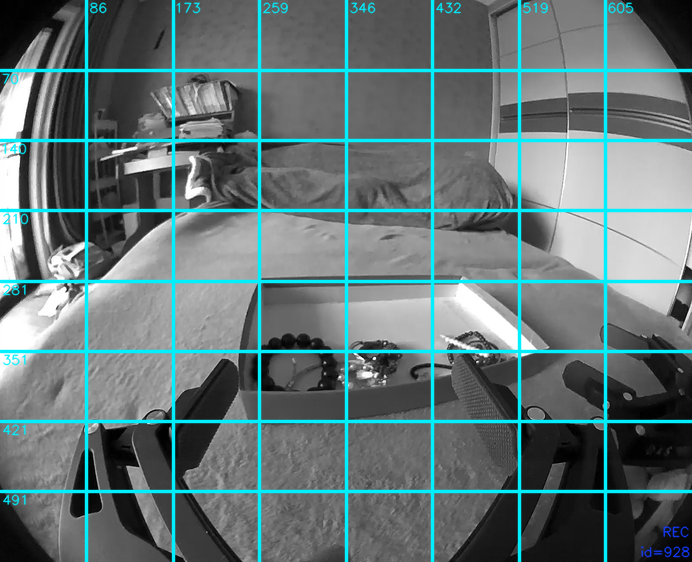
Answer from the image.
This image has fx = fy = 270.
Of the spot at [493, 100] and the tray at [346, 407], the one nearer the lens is the tray at [346, 407].
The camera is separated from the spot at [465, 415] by 18.6 cm.
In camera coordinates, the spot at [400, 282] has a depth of 36.0 cm.
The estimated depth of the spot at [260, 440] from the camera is 15.8 cm.
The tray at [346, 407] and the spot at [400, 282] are 22.0 cm apart.
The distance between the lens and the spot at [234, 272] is 42.5 cm.
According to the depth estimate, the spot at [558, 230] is 118.9 cm from the camera.
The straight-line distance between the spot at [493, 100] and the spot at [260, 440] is 247.3 cm.
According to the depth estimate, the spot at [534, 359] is 20.9 cm from the camera.
